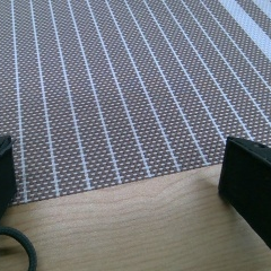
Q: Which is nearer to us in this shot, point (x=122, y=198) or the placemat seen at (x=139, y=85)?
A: Should be point (x=122, y=198).
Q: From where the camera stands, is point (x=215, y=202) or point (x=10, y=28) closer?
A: Point (x=215, y=202) is nearer.
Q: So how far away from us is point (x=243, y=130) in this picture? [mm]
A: I'd say 124 mm.
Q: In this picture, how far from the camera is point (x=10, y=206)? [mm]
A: Around 92 mm.
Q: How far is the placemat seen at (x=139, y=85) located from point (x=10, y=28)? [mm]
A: I get 91 mm.
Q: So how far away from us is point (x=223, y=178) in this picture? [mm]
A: It's about 99 mm away.
